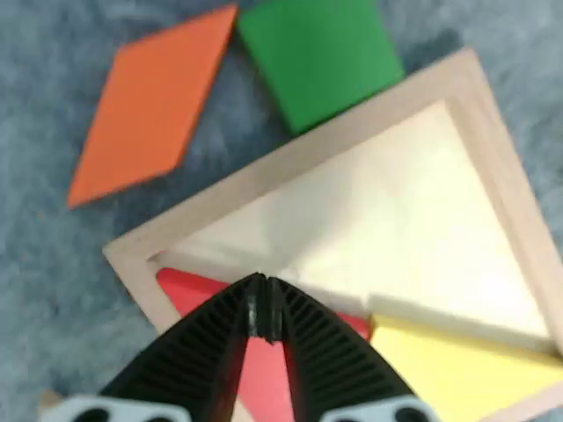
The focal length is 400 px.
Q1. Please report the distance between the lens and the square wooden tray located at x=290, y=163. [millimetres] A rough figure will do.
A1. about 114 mm

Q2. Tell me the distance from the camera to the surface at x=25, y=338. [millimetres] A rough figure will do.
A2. about 133 mm

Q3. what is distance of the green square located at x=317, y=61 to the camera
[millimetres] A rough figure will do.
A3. about 107 mm

